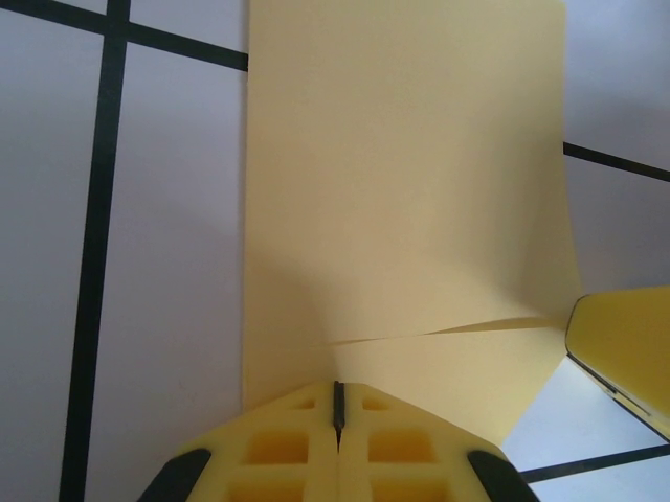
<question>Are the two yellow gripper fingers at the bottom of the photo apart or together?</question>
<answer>Together</answer>
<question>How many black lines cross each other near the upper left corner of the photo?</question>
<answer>Two black lines cross each other there.</answer>
<question>Report the depth value at the paper at (407, 188). Roughly is fine.</question>
<answer>11 cm</answer>
<question>Compute the depth of the spot at pixel (24, 174) in camera coordinates. Roughly is fine.</question>
<answer>7 cm</answer>
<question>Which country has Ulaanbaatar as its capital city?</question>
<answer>Ulaanbaatar is the capital city of Mongolia.</answer>
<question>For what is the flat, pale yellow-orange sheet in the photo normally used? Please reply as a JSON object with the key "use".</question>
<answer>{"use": "writing, drawing or crafts"}</answer>
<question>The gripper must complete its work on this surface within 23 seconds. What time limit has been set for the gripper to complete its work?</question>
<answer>23 seconds</answer>
<question>i need the depth for the spot at pixel (262, 191)
Roughly is fine.</question>
<answer>9 cm</answer>
<question>Is the spot at pixel (642, 196) more distant from the camera than 40 cm?</question>
<answer>no</answer>
